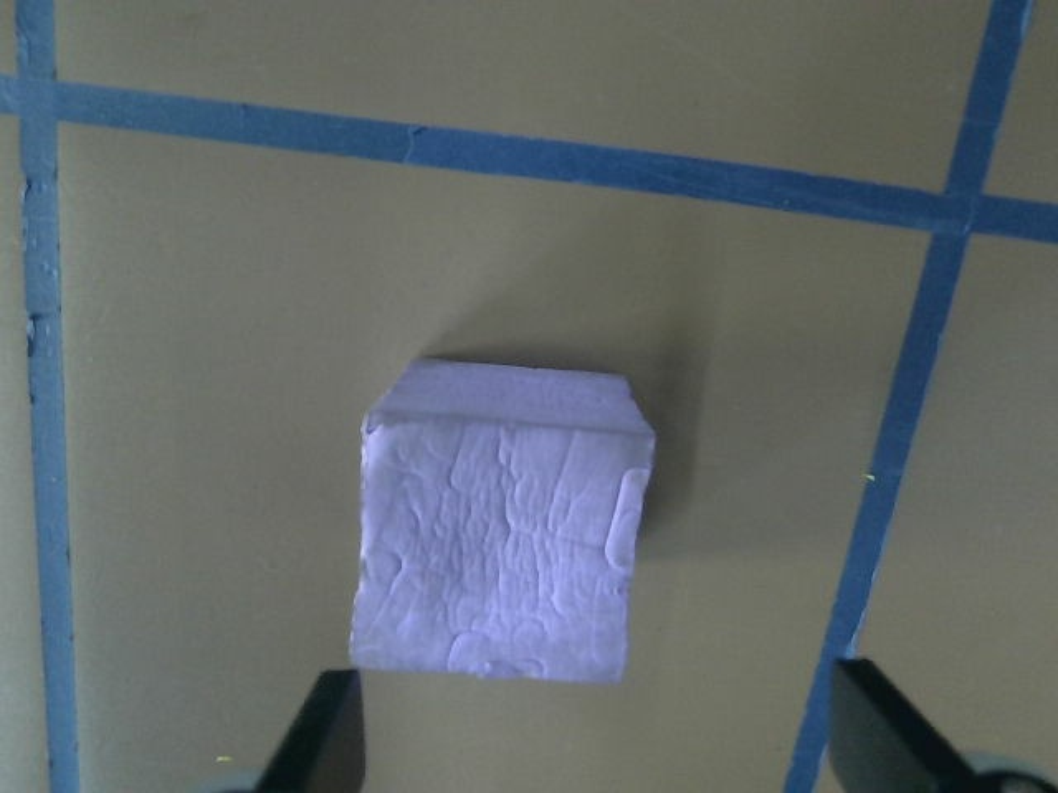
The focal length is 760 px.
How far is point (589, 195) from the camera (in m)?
0.196
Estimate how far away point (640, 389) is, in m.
0.209
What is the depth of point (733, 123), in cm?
19.0
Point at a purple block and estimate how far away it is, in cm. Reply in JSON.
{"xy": [506, 544], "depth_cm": 15.7}
